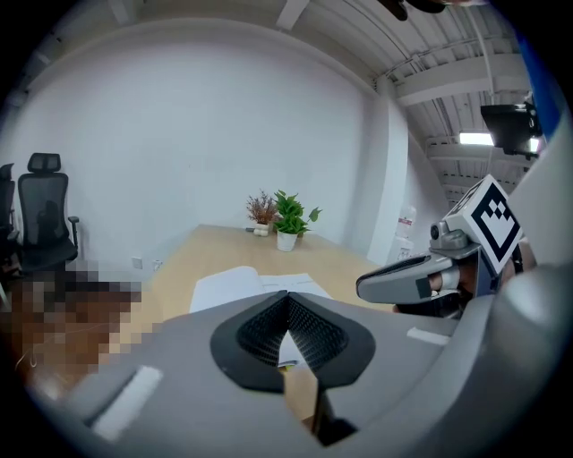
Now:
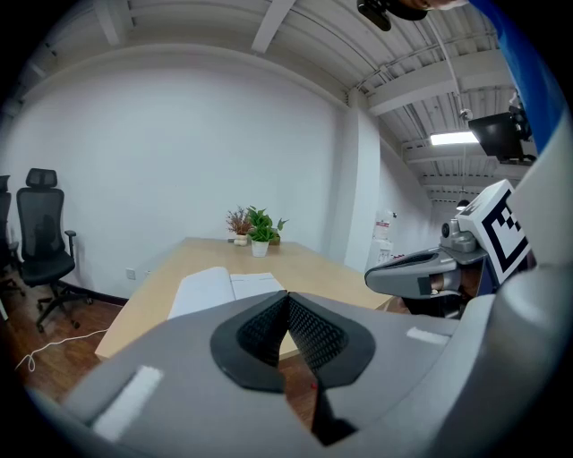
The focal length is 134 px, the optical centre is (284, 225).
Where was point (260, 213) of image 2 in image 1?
[291, 200]
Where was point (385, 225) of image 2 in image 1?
[408, 223]
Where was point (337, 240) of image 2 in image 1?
[359, 235]
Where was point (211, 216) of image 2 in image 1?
[229, 201]
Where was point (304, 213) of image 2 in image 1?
[329, 204]
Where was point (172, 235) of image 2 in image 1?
[184, 222]
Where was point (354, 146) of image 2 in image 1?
[383, 136]
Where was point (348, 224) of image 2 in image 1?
[374, 220]
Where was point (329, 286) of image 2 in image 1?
hidden
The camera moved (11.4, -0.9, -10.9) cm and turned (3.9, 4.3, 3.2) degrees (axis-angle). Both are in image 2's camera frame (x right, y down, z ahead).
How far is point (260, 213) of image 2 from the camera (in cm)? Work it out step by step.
Match in image 1: (291, 200)
Lens distortion: small
With the camera's turn undone = (291, 200) rotated by (-3.9, -4.3, -3.2) degrees = (280, 209)
Shift in x = 280 - 260 = 20 px
Pixels from centre = 280 - 284 = -4 px
Depth = (focal length · move right - pixels from centre · move ahead) / shift = (134 · 11.4 - (-4) · (-10.9)) / 20 = (1527.6 - 43.6) / 20 = 1484 / 20 = 74.2 cm
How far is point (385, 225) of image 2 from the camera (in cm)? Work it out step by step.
Match in image 1: (408, 223)
Lens distortion: too large to triangulate
Depth by eye ≈ 176.7 cm
